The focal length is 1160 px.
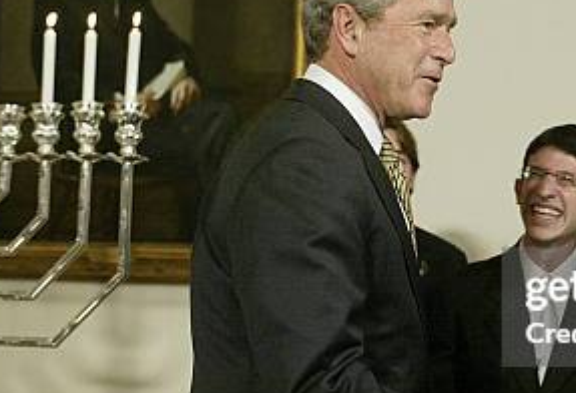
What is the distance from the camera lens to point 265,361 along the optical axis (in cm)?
179

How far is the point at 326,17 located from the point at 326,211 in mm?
501

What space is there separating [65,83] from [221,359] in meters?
2.45

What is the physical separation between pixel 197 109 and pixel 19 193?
0.74 m

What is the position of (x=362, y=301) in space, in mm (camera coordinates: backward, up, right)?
(-1793, -163, 115)

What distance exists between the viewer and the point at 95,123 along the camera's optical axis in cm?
274

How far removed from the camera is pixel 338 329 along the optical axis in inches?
68.6

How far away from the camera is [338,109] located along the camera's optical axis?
6.56 ft

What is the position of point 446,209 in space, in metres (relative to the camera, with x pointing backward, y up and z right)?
(-3.78, -0.04, 0.52)

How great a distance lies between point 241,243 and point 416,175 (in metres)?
2.01

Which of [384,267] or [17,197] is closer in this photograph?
[384,267]

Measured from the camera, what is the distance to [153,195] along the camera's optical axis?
405cm

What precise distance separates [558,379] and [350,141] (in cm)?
98

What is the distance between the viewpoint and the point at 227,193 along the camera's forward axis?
6.38ft

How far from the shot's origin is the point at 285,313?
1.76 metres

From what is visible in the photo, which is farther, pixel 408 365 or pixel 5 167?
pixel 5 167

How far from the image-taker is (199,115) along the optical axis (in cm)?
403

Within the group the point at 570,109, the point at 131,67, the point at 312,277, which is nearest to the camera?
the point at 312,277

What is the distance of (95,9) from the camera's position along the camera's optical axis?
13.9ft

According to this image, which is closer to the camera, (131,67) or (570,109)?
(131,67)

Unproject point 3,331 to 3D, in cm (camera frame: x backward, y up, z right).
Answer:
(-427, -48, -102)

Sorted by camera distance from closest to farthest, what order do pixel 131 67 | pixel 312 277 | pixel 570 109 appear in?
pixel 312 277 → pixel 131 67 → pixel 570 109

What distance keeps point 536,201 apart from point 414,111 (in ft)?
3.52
